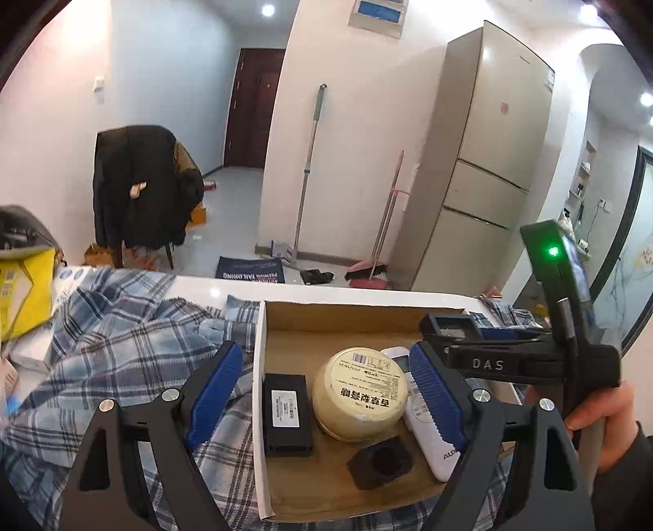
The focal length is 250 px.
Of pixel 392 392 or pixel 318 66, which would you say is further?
pixel 318 66

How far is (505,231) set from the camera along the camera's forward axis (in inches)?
43.89

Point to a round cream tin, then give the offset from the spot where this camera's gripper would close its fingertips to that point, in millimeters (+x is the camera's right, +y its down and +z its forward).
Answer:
(361, 394), offset (24, 46, 25)

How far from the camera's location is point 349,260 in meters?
1.757

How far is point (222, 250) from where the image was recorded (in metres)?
1.665

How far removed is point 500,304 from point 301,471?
407mm

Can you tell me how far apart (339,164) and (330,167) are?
59 mm

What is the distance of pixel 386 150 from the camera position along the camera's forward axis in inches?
52.78

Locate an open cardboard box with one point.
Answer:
(261, 368)

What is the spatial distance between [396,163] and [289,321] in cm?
143.5

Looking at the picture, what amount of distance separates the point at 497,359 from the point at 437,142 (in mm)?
1383

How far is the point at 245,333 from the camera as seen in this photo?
23.1cm

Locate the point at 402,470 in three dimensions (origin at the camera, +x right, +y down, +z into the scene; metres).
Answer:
(0.048, 0.124, 0.119)

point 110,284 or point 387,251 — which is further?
point 387,251

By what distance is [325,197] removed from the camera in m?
1.502

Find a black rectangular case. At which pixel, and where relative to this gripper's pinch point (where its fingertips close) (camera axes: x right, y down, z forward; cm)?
(288,413), offset (-2.7, 6.5, 3.1)

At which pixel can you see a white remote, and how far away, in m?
[439,464], 0.141 m

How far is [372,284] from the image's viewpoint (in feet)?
5.137

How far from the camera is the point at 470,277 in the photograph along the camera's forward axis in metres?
1.289

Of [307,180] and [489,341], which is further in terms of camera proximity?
[307,180]

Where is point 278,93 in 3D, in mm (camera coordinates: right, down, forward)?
(-273, -1043, 1144)
